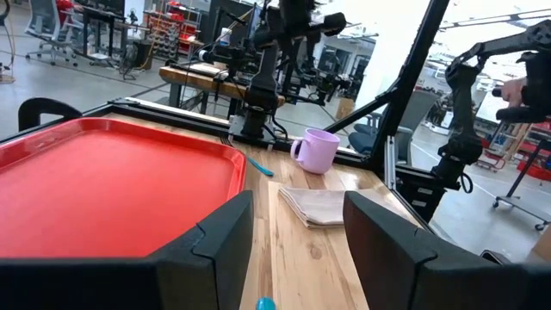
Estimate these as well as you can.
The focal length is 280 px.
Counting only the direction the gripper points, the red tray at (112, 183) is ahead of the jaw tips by 28 centimetres.
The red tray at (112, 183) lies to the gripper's left.
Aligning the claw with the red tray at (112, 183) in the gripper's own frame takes 26 centimetres left and 12 centimetres down.
